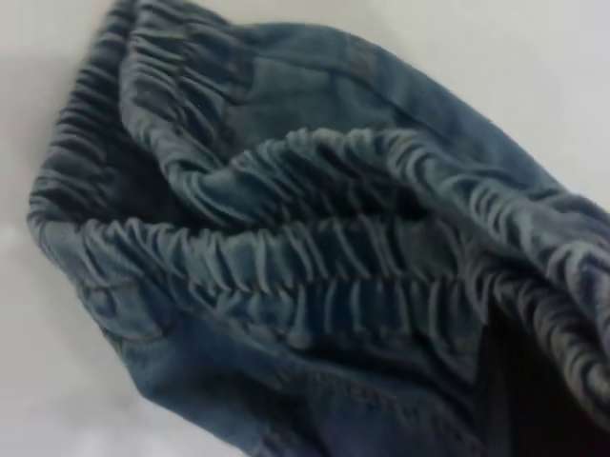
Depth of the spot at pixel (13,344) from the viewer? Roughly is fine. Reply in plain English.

Its depth is about 179 millimeters.

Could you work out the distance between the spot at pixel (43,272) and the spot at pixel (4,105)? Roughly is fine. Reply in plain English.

Approximately 53 millimeters.

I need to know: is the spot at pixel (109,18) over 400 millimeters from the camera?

no

